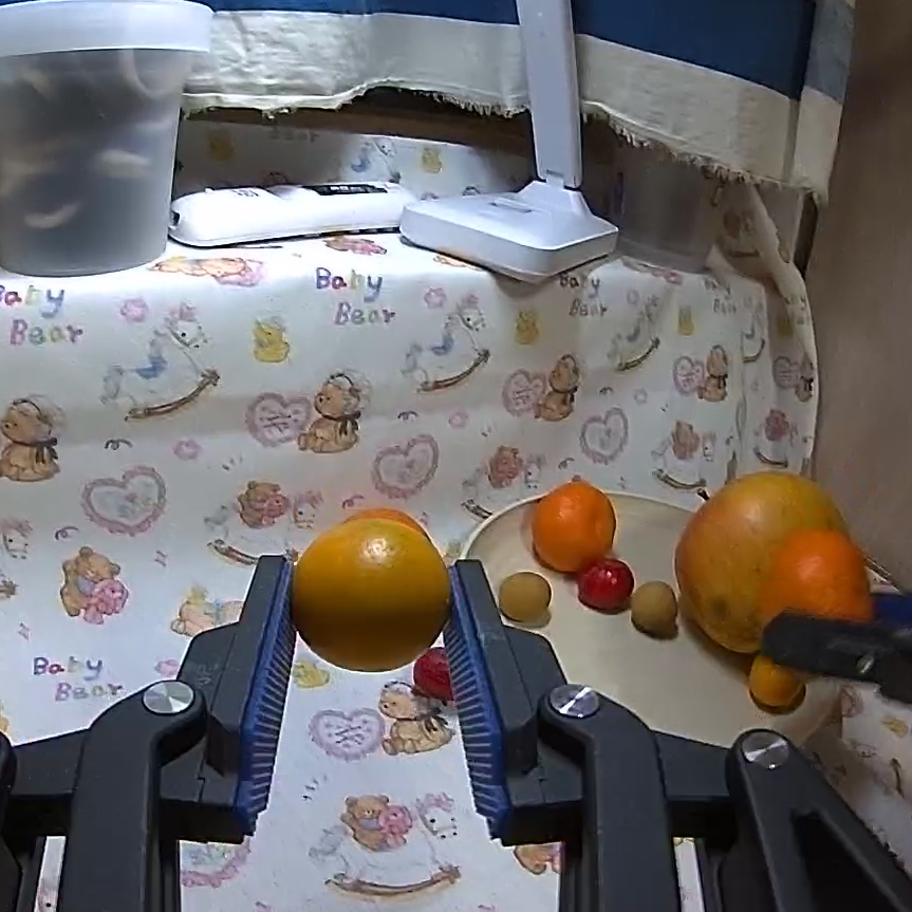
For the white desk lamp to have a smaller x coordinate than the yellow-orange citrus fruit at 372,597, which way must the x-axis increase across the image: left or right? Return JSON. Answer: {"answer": "left"}
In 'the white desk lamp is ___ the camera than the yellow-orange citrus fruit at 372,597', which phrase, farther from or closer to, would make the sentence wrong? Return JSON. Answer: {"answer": "closer to"}
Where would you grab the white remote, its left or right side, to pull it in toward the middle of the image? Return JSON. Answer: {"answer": "right"}
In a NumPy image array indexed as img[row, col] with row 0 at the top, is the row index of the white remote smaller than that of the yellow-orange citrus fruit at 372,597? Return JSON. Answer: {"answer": "yes"}
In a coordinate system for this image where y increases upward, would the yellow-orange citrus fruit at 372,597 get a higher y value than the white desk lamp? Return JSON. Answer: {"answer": "no"}
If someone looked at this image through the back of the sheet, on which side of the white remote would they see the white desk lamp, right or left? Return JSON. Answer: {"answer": "left"}
